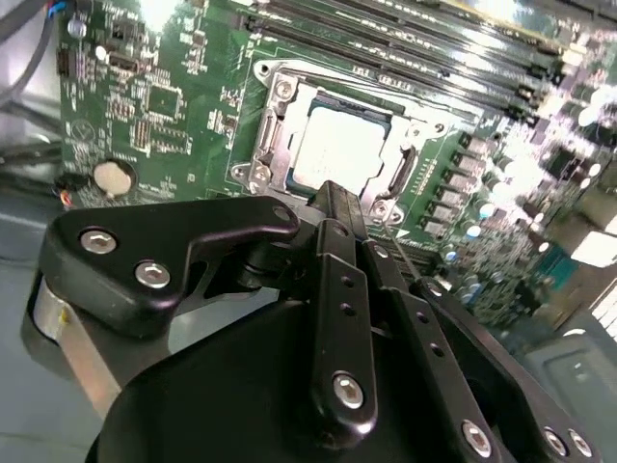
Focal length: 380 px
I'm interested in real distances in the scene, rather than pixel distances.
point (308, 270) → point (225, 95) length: 125 mm.
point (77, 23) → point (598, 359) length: 308 mm.
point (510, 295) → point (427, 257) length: 72 mm.
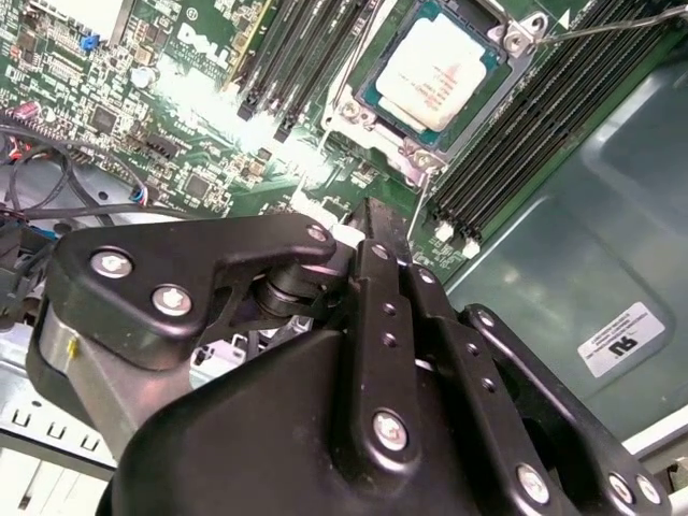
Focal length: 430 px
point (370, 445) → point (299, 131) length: 195 mm.
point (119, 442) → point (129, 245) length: 34 mm.
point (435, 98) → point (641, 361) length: 145 mm.
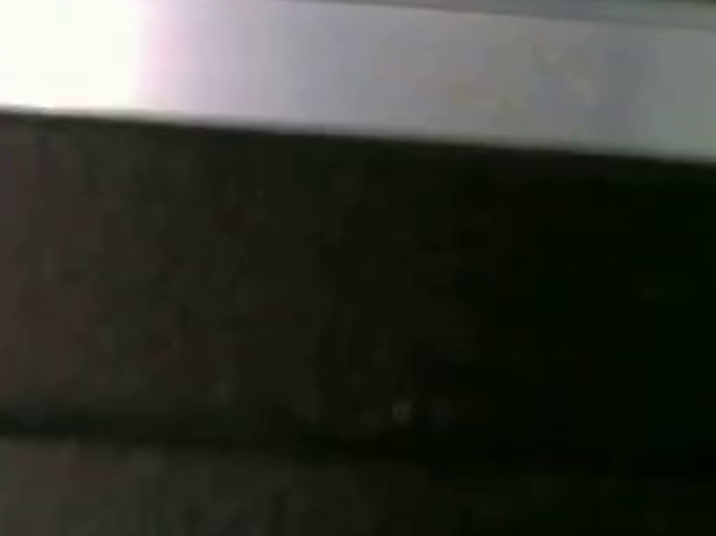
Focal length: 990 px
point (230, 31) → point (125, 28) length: 21 mm.
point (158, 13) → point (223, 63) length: 17 mm.
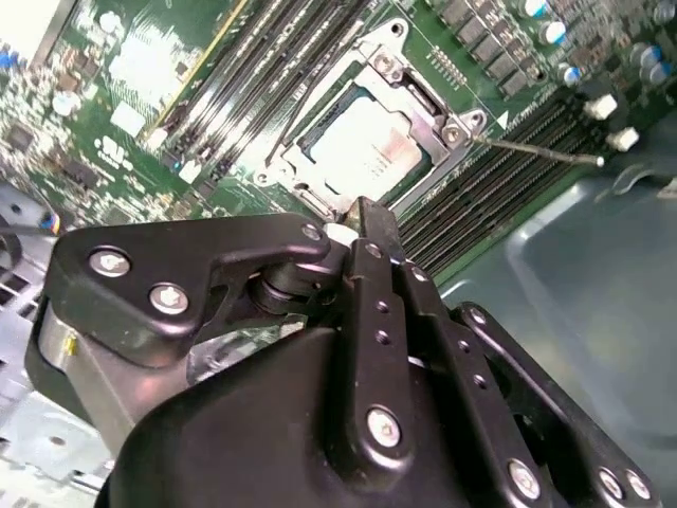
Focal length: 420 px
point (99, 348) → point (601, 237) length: 201 mm.
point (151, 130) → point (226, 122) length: 34 mm.
